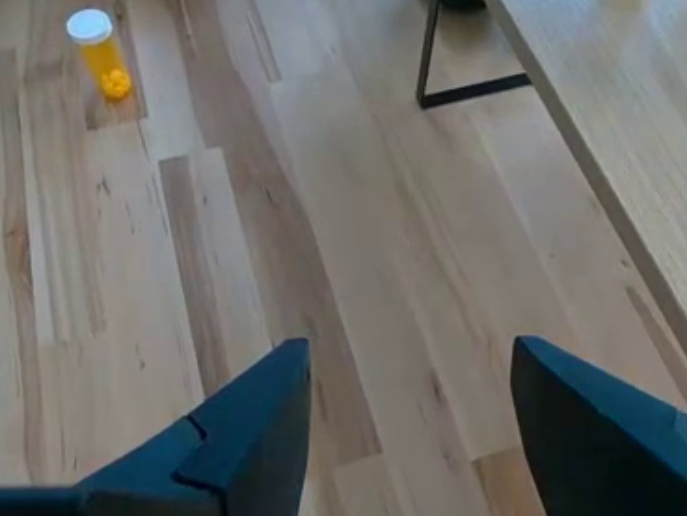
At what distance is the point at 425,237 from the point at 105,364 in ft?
0.69

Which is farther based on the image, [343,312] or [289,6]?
[289,6]

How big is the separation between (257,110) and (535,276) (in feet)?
0.74

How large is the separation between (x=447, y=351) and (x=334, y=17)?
287mm

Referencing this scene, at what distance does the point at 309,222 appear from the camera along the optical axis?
398 mm

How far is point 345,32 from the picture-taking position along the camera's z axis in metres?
0.48

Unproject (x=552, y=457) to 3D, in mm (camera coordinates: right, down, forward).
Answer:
(31, 30, 88)

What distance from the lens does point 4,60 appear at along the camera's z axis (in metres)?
0.46

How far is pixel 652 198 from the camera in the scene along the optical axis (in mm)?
236

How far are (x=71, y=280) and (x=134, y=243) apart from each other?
44 mm

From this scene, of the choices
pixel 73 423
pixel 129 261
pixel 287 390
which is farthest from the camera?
pixel 129 261

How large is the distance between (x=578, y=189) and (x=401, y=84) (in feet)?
0.49

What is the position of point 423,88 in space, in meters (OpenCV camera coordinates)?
(0.058, -0.122, 0.431)

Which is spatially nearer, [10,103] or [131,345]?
[131,345]

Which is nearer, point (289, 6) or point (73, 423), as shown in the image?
point (73, 423)

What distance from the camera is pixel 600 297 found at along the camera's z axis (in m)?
0.37

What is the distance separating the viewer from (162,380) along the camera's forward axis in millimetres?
349

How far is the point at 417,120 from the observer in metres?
0.44

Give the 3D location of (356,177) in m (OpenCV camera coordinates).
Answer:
(0.009, -0.055, 0.414)

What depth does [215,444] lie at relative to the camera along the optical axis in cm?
6.7

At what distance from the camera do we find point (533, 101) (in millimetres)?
446

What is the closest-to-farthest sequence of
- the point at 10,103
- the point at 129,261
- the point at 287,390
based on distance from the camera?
the point at 287,390 → the point at 129,261 → the point at 10,103
